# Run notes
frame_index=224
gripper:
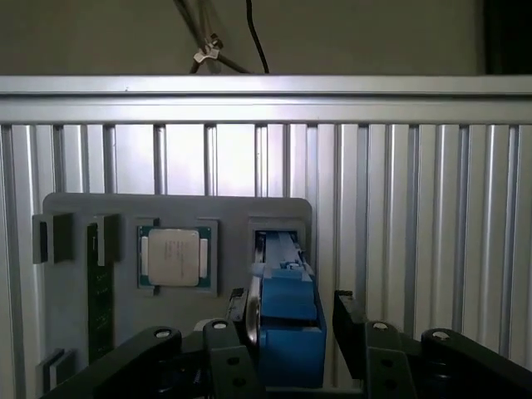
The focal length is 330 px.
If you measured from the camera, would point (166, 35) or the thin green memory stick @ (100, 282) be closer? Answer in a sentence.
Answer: The thin green memory stick @ (100, 282) is nearer the lens.
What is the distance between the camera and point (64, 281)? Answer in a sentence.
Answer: I'd say 9.8 inches.
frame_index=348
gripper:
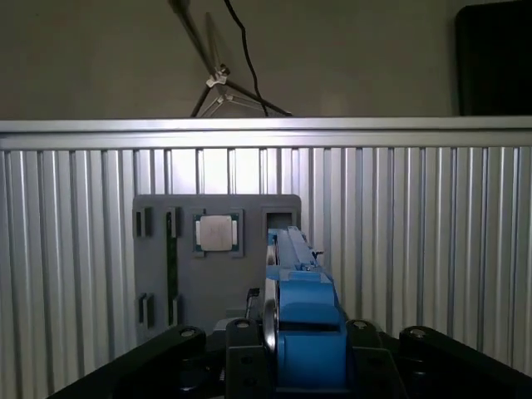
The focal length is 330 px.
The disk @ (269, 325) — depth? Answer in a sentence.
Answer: I'd say 4.5 inches.
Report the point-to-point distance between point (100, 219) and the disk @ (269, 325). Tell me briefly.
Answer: Roughly 14.2 inches in a straight line.
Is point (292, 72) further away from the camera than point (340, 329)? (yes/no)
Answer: Yes
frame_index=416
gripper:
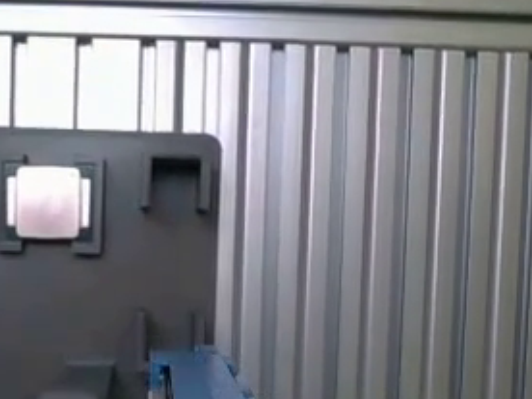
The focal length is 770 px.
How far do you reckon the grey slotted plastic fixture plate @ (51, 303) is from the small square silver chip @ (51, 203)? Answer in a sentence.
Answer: My estimate is 2.4 inches.
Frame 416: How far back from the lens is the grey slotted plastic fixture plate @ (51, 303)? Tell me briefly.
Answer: Around 17.4 inches.
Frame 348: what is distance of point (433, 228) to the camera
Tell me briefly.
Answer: Depth: 16.2 inches.
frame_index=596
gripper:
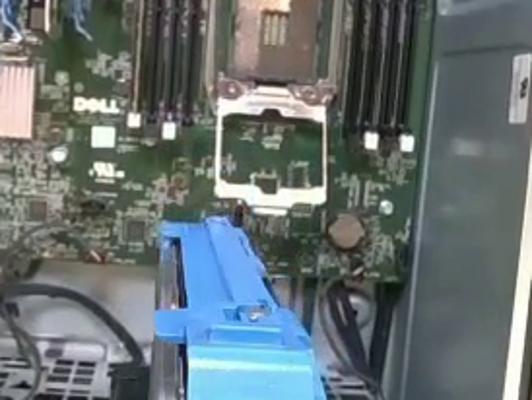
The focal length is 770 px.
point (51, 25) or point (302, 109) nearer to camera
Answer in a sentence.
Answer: The closer one is point (51, 25).
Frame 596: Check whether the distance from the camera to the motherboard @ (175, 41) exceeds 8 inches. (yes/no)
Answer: Yes
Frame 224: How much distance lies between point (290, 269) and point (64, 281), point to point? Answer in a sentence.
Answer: The distance is about 7.8 inches.
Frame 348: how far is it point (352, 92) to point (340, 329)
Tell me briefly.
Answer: About 47.3 inches.
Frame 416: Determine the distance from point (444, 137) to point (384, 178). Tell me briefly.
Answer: About 1.8 inches apart.
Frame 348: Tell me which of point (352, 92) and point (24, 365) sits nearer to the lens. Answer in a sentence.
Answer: Point (24, 365) is nearer the lens.
